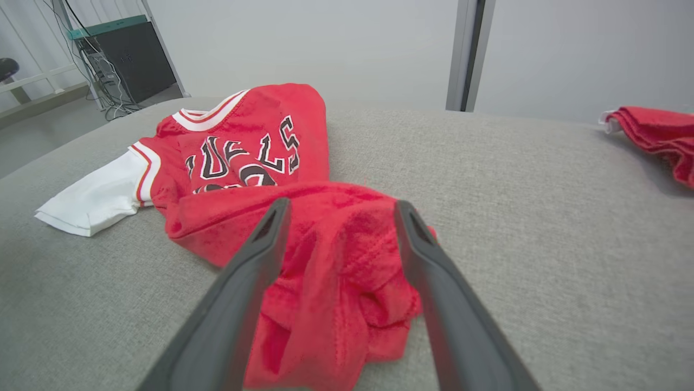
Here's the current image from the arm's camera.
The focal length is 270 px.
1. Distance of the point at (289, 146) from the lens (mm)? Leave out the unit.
230
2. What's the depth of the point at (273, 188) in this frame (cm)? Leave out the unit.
15
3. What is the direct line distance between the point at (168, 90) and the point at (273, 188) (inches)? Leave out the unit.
87
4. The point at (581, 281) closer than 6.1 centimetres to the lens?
No.
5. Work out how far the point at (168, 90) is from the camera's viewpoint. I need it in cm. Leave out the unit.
185
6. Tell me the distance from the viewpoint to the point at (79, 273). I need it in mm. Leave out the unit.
193
